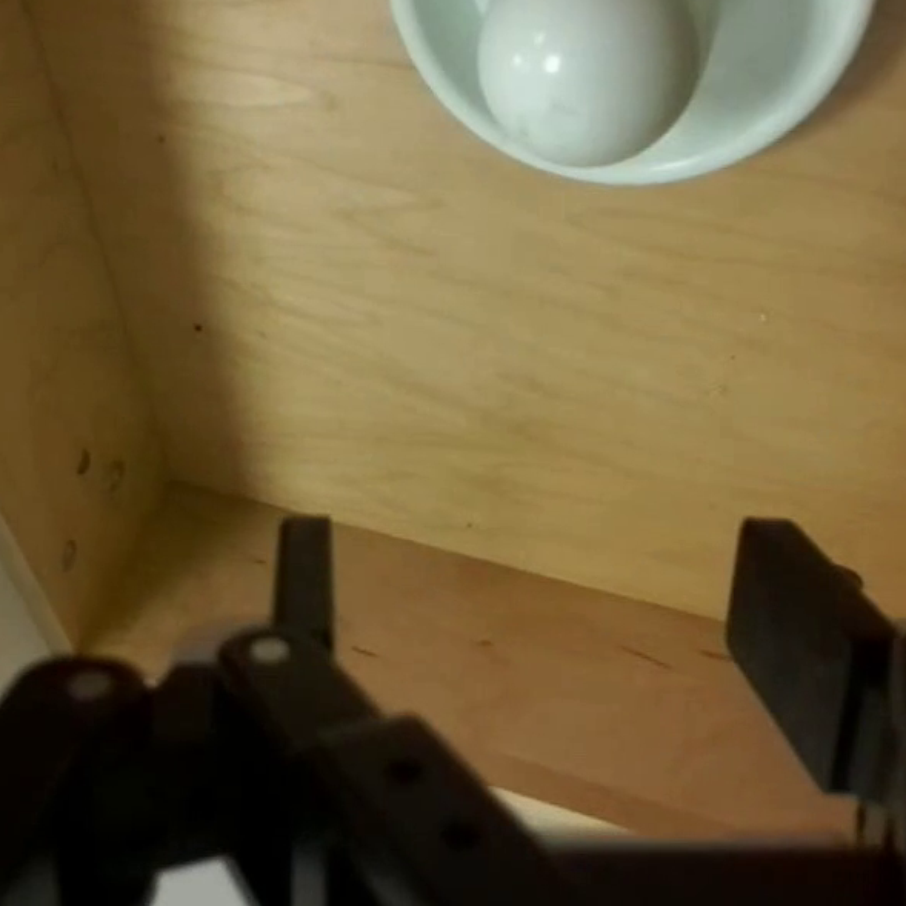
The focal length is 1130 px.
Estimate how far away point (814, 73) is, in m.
0.222
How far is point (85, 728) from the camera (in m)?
0.107
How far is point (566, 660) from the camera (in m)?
0.415
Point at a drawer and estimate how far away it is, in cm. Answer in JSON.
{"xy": [560, 349], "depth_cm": 33.8}
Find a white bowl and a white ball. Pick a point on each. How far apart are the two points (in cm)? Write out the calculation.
White bowl: at (792, 25), depth ≈ 21.8 cm
White ball: at (588, 63), depth ≈ 19.8 cm
Offset across the image ≈ 4.7 cm
Depth offset = 21.8 - 19.8 = 2.0 cm
Straight-line distance = sqrt(offset across the image^2 + depth offset^2) = sqrt(4.7^2 + 2.0^2) = 5.1 cm
